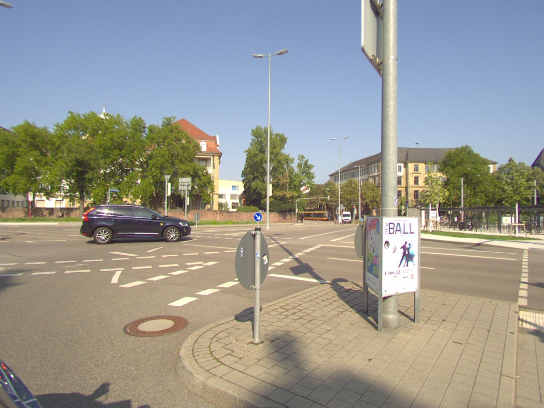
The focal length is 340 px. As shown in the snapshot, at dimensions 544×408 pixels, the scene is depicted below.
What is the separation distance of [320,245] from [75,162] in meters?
38.2

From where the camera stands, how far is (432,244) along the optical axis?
52.5 feet

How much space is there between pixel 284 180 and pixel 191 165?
66.9 ft

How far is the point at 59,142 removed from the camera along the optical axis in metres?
56.9

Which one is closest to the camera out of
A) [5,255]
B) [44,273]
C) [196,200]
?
[44,273]

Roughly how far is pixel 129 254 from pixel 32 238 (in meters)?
10.1

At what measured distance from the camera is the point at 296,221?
71198 millimetres

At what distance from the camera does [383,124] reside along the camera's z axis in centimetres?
398

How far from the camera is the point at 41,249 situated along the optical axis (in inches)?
499

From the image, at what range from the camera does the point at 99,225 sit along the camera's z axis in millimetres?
14034

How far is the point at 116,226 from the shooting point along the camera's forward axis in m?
14.2

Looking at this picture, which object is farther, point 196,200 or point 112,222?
point 196,200

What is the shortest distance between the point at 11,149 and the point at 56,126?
323 inches

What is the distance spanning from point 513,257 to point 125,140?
60933 mm

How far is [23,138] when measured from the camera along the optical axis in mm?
56706

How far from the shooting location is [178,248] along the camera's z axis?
13.0 meters

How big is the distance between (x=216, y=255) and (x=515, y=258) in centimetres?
924

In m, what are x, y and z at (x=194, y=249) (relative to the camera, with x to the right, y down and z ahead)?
(-2.93, 1.67, 12.85)

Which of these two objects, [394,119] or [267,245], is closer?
[394,119]

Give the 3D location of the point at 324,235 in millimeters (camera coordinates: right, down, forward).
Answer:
(3365, 1944, 21615)

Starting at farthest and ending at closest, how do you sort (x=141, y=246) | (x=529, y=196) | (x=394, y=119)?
(x=529, y=196) > (x=141, y=246) > (x=394, y=119)

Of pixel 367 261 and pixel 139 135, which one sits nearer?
pixel 367 261

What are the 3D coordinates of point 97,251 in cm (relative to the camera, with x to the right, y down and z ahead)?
(-636, 168, 1235)
